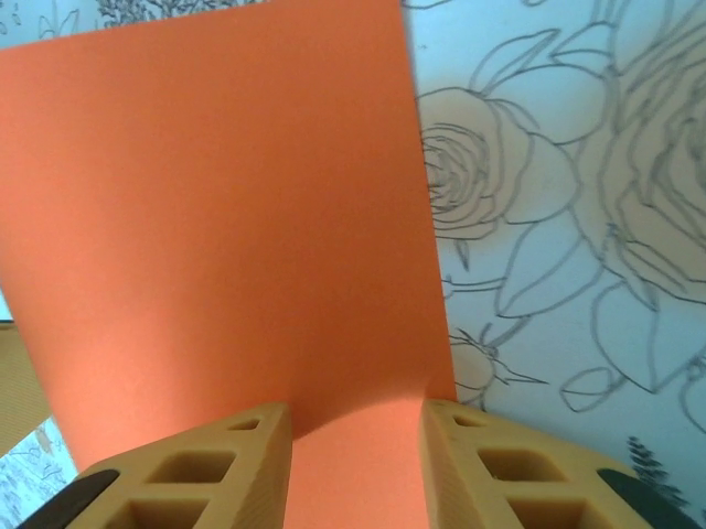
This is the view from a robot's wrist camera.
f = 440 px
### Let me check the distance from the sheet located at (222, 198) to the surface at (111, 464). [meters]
Around 0.053 m.

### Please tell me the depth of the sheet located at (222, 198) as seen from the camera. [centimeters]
Roughly 9.4 cm.

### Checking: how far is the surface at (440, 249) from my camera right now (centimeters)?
Estimated at 8.1 cm.

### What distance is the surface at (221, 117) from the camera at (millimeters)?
Maybe 89 mm.

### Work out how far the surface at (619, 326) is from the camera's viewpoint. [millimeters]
It's 67 mm away.

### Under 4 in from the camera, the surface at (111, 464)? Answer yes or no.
Yes

